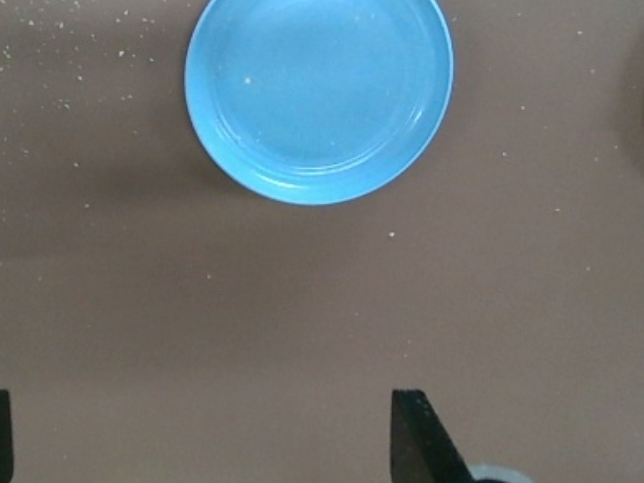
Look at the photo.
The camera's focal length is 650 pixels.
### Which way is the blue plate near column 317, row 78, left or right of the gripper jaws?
right

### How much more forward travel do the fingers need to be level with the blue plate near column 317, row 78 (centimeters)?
33.7cm

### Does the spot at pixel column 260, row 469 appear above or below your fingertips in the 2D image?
below

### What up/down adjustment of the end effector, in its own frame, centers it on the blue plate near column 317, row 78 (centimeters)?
up by 9.5cm

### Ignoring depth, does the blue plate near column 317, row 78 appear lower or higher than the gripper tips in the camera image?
higher

